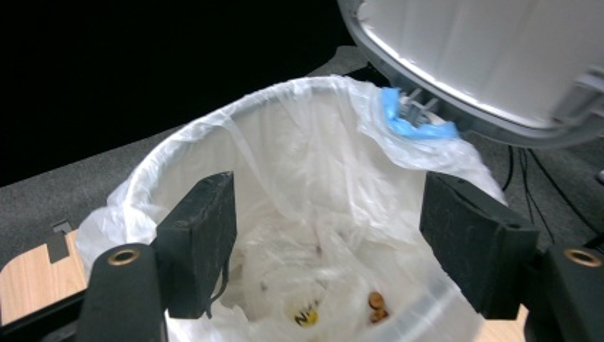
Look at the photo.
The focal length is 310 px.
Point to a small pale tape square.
Not in the image.
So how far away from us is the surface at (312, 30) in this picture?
1317 millimetres.
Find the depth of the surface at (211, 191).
85 millimetres.
